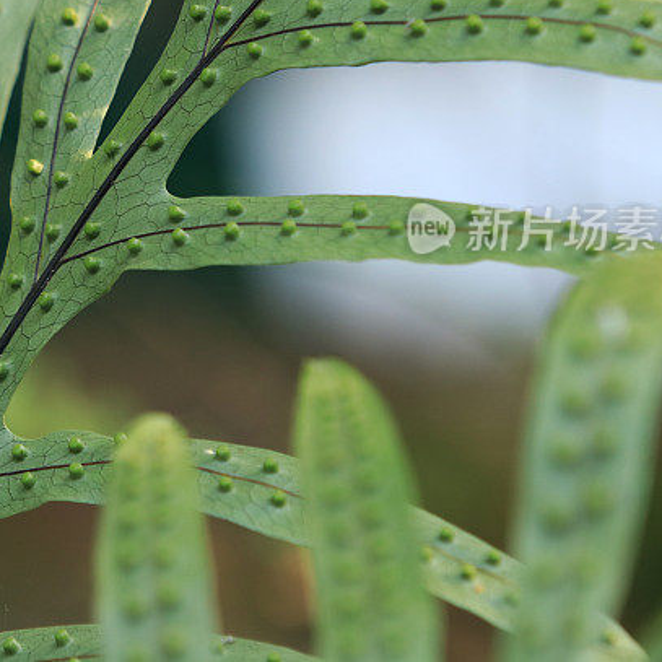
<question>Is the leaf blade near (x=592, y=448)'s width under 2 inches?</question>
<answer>Yes.</answer>
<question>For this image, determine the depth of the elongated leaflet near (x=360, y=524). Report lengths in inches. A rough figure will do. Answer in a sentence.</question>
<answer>The estimated depth of the elongated leaflet near (x=360, y=524) from the camera is 12 inches.</answer>
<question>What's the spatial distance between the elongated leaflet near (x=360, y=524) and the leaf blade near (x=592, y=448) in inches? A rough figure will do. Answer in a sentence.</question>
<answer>The leaf blade near (x=592, y=448) lies at a distance from the elongated leaflet near (x=360, y=524) of about 2 inches.</answer>
